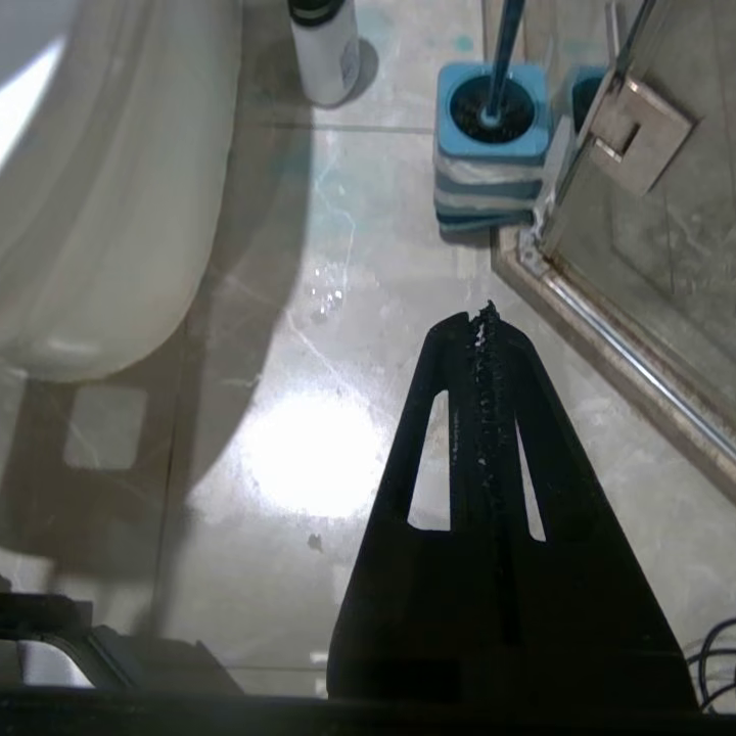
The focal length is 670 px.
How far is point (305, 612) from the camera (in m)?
0.618
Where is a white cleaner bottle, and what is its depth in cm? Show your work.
Location: (324, 51)
Opposite edges: (297, 55), (357, 47)
Span in pixels = √((357 - 297)² + (55 - 47)²) = 61 px
Physical span ≈ 6.9 cm
Depth = focal length · physical span / span in pixels = 670 · 6.9 / 61 = 75.8 cm
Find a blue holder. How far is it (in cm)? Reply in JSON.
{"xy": [491, 112], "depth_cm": 60.0}
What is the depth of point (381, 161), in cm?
76.2
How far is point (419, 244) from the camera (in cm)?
73.2
